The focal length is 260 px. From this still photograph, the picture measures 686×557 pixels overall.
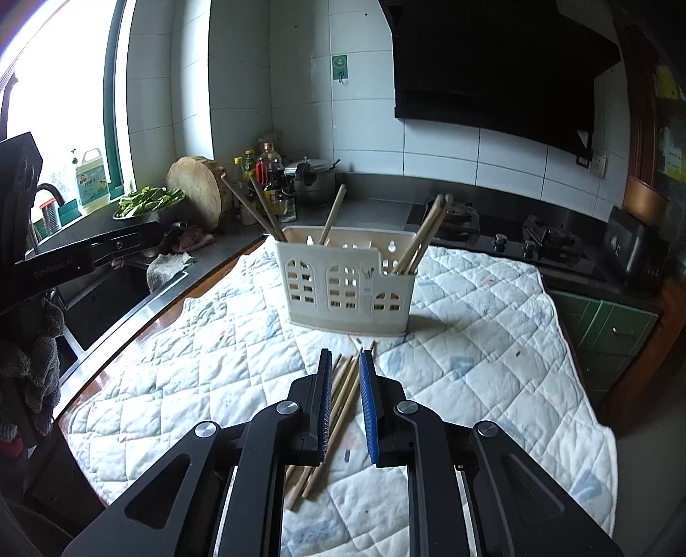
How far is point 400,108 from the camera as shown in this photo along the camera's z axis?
2.834 feet

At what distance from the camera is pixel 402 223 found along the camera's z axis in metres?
0.886

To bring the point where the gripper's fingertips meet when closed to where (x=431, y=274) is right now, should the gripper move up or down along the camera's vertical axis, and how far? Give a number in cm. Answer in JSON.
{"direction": "up", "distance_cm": 7.3}

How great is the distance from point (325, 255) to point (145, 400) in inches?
13.29

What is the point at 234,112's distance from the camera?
0.862 metres

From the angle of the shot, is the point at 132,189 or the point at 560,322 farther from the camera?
the point at 132,189

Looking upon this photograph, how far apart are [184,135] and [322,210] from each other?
0.713 m

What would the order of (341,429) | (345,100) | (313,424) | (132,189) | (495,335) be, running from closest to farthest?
(313,424), (341,429), (495,335), (132,189), (345,100)

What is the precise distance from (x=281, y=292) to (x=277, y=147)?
0.990 meters

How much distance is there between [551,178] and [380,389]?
4.224 feet

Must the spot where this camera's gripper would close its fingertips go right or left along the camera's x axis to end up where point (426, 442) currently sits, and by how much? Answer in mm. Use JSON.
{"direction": "right", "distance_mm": 22}

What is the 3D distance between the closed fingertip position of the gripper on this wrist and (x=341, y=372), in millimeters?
220

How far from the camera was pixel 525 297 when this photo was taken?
45.9cm

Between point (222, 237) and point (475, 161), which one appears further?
point (475, 161)

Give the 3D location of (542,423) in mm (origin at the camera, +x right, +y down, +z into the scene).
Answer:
(257, 169, 233)

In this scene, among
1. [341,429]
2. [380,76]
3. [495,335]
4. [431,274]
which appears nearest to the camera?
[341,429]

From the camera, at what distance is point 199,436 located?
6.0 cm

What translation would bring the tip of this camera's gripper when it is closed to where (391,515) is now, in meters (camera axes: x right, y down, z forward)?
(0.046, 0.176, 0.051)

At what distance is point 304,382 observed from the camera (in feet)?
0.310

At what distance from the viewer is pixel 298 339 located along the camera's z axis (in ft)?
1.290

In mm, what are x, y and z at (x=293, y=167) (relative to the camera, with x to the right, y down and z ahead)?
(-198, -509, 987)

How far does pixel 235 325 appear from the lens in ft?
1.404

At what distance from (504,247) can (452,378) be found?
603 millimetres

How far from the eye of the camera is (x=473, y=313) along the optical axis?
0.429 metres

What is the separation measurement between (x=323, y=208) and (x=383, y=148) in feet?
1.319

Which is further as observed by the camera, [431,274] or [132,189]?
[132,189]

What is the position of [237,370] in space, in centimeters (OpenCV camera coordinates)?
(-14.6, 11.1, 34.1)
